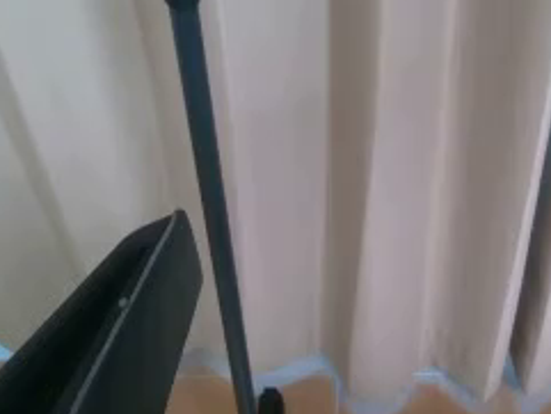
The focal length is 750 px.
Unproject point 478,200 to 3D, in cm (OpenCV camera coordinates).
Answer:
(27.2, -1.1, 98.4)

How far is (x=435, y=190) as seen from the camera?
1.02m

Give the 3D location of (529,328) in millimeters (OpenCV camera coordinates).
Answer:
(378, 179, 1074)

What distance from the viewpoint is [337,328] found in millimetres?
1165

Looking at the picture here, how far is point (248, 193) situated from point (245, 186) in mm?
11

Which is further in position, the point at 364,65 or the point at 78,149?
the point at 78,149

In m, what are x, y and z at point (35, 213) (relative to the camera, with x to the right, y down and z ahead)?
(-0.323, 0.012, 1.124)

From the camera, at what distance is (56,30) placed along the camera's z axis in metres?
0.93

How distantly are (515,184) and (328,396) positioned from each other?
52.9 cm

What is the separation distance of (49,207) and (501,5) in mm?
652

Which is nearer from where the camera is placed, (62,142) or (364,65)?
(364,65)

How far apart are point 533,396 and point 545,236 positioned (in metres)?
0.37

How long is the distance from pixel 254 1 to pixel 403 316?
20.59 inches

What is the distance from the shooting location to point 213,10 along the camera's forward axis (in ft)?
2.81

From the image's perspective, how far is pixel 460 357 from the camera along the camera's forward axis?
117.3 cm

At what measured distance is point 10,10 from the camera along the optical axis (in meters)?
0.91

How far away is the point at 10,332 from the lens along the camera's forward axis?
1.30 m

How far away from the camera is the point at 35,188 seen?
1.09 metres

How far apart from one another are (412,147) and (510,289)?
0.26 metres

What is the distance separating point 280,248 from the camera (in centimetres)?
109.0
